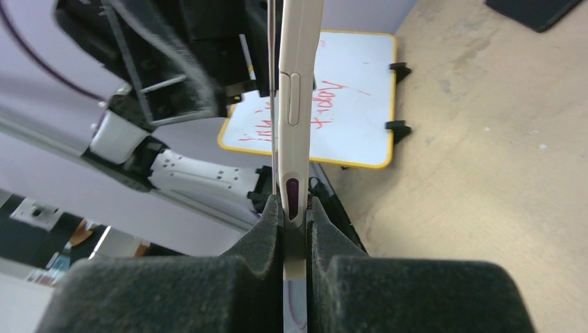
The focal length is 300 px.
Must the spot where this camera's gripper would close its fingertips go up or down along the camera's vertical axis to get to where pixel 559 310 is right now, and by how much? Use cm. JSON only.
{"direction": "down", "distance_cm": 9.0}

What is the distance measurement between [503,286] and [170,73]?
201 millimetres

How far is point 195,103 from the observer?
6.72 inches

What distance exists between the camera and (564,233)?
0.245 m

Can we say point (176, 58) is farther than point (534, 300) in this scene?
No

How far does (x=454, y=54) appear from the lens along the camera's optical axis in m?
0.469

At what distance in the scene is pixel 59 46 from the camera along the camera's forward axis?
0.637m

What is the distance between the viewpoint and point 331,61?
58.8 centimetres

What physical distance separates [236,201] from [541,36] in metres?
0.480

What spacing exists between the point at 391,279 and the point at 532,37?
45.7 centimetres

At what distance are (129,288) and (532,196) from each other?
34.1 cm

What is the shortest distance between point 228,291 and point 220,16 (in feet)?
0.755

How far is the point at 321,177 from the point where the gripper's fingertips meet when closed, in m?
0.531

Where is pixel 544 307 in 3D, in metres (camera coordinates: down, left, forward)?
(0.107, -0.193, 0.235)

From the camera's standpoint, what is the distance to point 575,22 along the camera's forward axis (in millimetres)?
320

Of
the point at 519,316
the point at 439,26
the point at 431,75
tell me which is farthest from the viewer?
the point at 439,26

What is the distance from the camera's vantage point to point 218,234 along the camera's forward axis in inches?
40.11

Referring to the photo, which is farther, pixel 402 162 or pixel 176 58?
pixel 402 162

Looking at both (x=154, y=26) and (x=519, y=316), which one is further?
(x=154, y=26)

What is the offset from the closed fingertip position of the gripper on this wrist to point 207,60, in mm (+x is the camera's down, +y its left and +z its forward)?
(-98, 68, 76)

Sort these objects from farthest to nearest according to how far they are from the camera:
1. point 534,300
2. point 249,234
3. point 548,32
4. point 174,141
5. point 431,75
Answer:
point 174,141 > point 431,75 > point 548,32 > point 534,300 > point 249,234

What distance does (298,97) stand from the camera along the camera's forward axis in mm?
99

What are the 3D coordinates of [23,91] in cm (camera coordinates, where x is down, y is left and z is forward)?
(-18.0, 61.8, 66.8)

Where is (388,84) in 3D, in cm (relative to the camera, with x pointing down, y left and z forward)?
(-15.6, -16.0, 54.2)

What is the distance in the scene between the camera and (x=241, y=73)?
0.247m

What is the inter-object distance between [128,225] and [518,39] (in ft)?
3.685

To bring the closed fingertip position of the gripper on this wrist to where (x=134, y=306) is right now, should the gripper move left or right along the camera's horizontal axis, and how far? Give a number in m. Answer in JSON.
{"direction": "left", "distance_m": 0.016}
